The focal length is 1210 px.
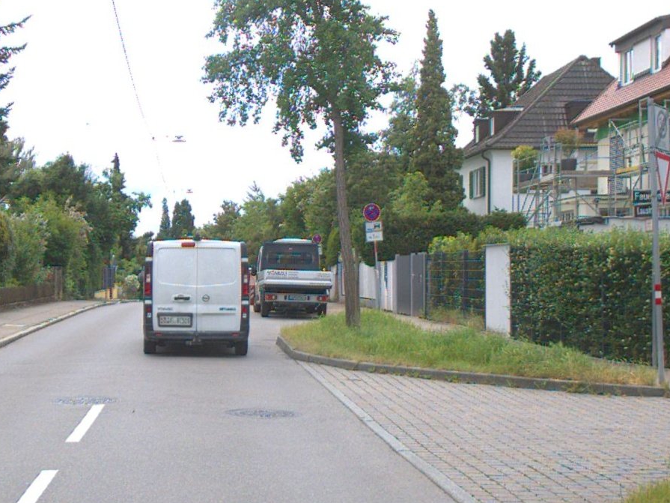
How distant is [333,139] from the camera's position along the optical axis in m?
22.8

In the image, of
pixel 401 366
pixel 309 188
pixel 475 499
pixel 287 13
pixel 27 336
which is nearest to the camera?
pixel 475 499

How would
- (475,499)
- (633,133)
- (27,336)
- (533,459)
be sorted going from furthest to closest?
(633,133) > (27,336) > (533,459) > (475,499)

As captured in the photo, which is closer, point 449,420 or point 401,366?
point 449,420

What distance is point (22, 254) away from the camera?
41430 mm

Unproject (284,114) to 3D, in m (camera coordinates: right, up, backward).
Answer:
(-0.95, 2.44, -22.59)

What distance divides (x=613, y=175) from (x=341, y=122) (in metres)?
24.6

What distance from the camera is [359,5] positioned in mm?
21948

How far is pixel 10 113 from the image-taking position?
46.9 meters

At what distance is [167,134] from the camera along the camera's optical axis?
46396 millimetres

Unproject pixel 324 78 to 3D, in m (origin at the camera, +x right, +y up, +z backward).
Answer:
(-0.19, 2.80, -20.69)

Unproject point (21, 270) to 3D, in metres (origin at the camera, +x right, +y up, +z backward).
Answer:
(-10.98, -0.61, -41.56)

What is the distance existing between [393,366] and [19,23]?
35680 millimetres

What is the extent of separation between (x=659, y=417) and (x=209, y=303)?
27.8 feet

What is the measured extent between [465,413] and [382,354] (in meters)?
5.21

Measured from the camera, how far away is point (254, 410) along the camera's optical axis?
1290 cm

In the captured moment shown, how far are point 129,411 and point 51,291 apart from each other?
37.0 m

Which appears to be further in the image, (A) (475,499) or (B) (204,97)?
(B) (204,97)

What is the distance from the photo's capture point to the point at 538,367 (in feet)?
55.3

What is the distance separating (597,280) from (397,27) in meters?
6.07

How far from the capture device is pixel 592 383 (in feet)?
53.8

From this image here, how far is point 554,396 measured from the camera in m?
15.3

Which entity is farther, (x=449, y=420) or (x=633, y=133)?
(x=633, y=133)
